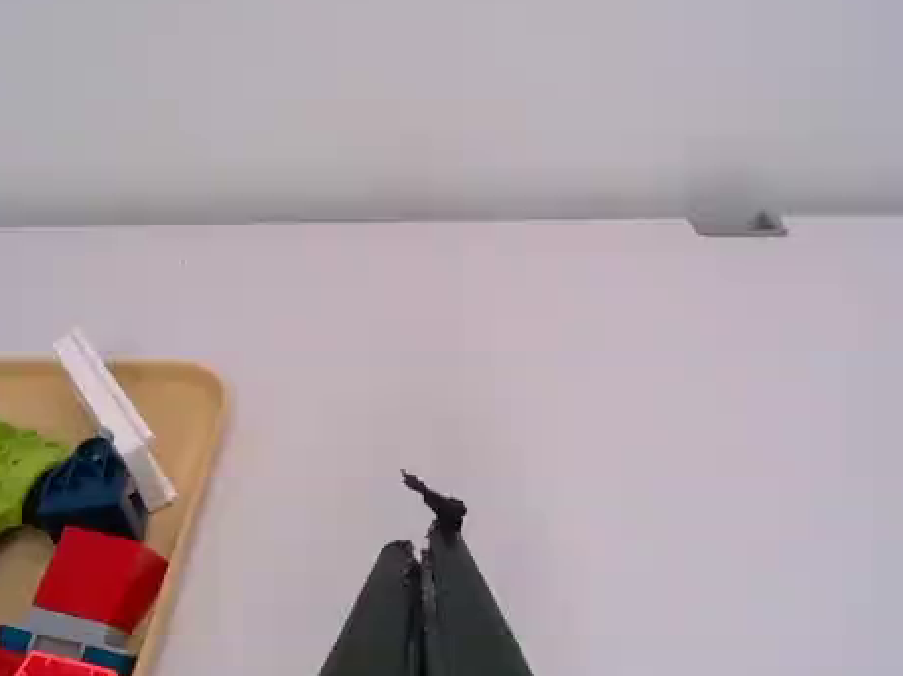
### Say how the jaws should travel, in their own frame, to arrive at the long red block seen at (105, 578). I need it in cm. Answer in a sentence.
It's 11.3 cm left, 14.0 cm down and 13.3 cm forward in the gripper's frame.

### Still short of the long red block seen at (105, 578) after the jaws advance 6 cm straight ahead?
yes

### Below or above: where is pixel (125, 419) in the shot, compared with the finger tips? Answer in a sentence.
Pixel (125, 419) appears above the finger tips in the shot.

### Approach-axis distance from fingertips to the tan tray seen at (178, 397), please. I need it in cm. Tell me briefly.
26.4 cm forward.

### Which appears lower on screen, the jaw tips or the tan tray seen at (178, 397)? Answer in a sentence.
In the picture, the jaw tips appear lower than the tan tray seen at (178, 397).

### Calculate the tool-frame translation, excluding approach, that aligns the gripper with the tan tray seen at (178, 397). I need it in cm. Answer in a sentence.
The sideways and vertical offset from the gripper's axis to the tan tray seen at (178, 397) is 12.4 cm left and 15.0 cm down.

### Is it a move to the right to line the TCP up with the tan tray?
no

